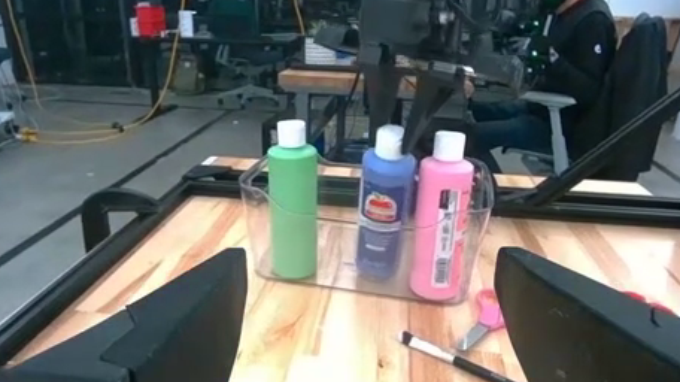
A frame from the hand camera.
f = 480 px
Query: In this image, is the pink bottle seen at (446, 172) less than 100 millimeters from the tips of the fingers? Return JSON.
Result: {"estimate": false}
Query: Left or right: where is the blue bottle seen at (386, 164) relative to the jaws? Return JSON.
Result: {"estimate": "right"}
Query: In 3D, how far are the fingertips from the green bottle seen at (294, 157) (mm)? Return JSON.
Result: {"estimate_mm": 357}
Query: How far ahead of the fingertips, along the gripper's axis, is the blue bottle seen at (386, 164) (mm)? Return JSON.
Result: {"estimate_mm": 326}
